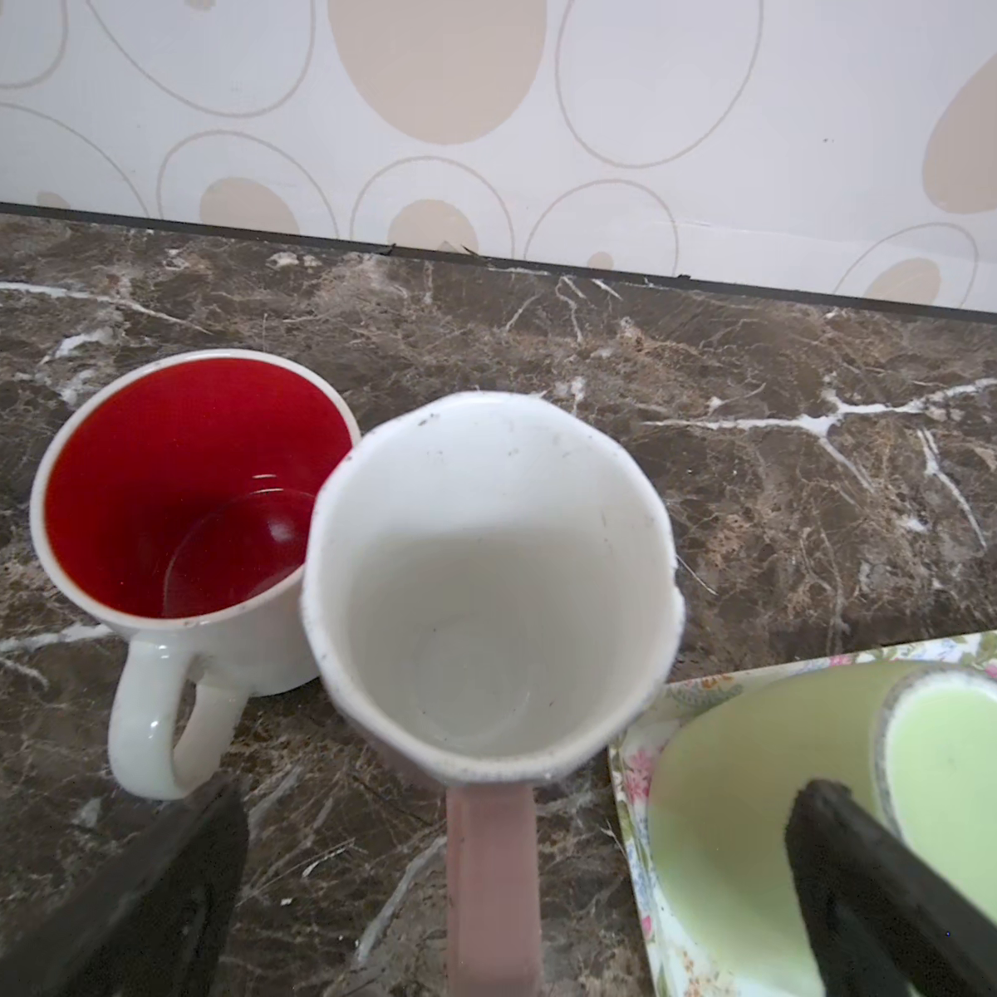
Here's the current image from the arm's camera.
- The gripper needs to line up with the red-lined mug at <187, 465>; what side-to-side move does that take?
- 4.5 in to the left.
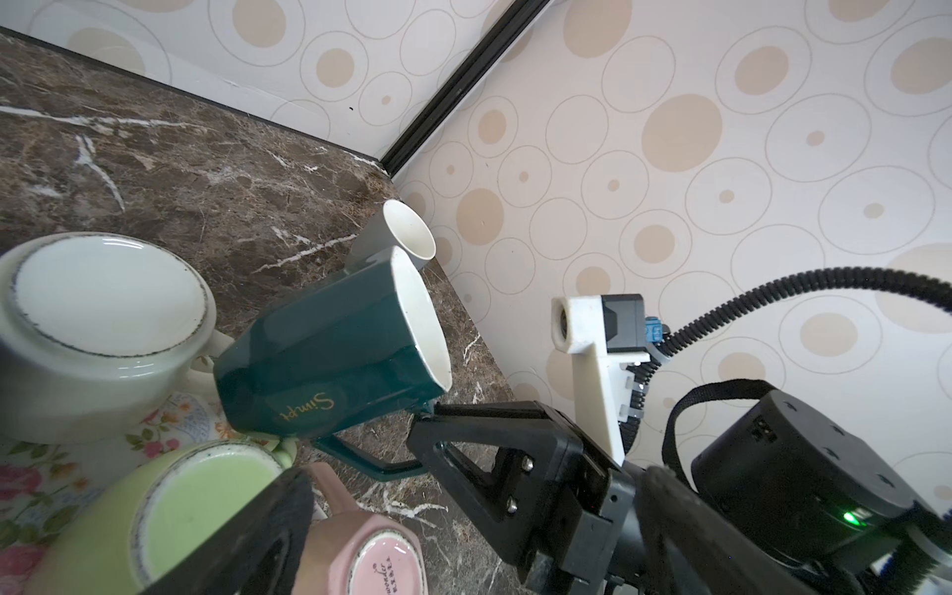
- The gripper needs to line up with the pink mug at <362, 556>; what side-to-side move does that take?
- 2.1 in to the left.
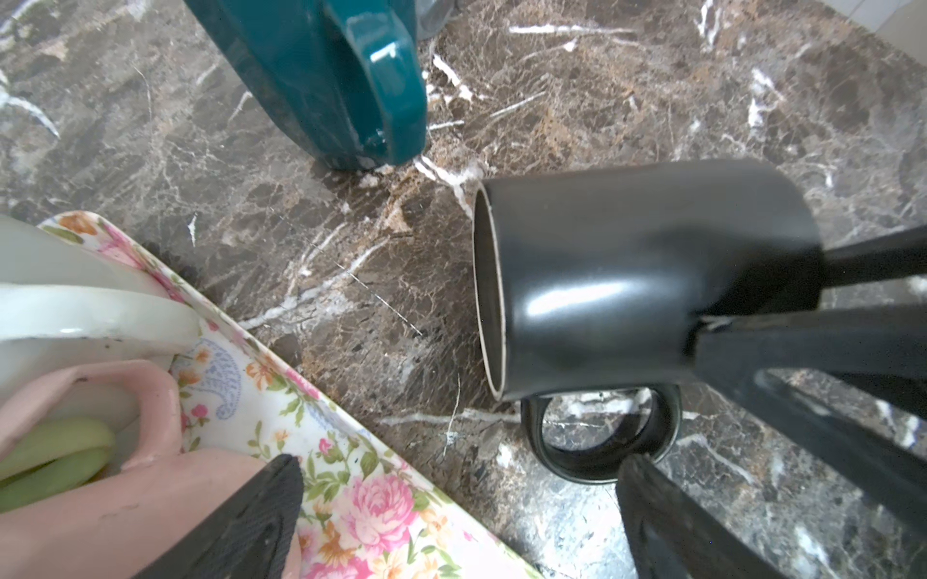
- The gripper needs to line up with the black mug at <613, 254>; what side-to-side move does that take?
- 1.7 in to the right.
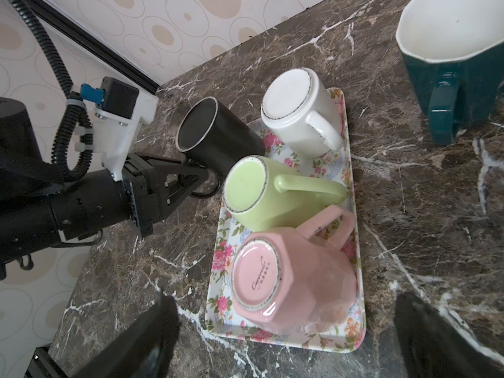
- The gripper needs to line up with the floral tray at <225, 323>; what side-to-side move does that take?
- 3.2 in to the left.
